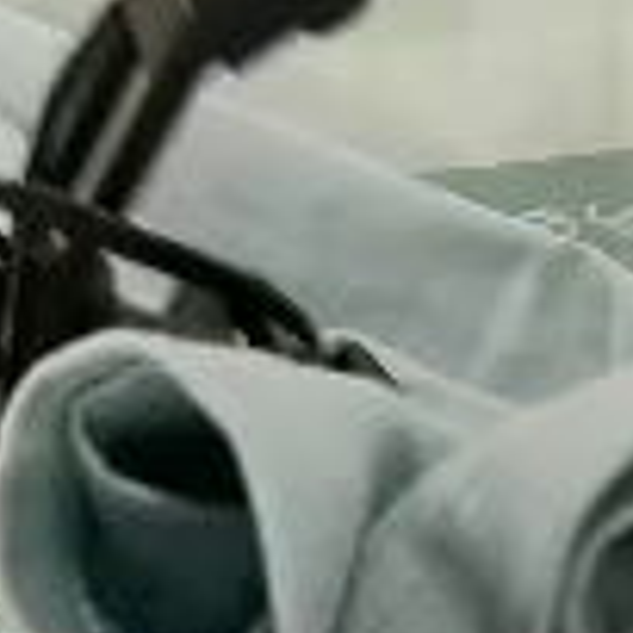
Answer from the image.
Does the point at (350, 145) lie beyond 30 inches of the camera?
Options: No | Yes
No
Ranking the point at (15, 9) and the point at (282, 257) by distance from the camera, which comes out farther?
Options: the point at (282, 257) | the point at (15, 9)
the point at (15, 9)
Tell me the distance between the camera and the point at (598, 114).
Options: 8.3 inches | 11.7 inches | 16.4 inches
16.4 inches
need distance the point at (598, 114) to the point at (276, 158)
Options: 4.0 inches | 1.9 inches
4.0 inches
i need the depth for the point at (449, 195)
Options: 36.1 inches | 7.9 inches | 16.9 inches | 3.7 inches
16.9 inches
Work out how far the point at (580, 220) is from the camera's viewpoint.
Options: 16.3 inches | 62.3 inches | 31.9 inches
16.3 inches
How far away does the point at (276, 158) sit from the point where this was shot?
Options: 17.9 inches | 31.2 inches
17.9 inches
